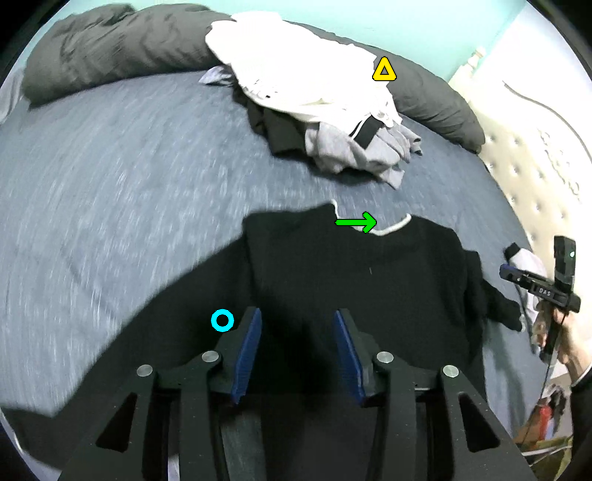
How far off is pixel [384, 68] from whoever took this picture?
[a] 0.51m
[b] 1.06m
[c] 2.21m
[a]
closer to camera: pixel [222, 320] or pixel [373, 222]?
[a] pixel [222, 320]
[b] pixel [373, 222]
[a]
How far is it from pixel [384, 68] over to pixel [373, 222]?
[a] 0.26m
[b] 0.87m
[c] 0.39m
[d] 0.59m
[d]
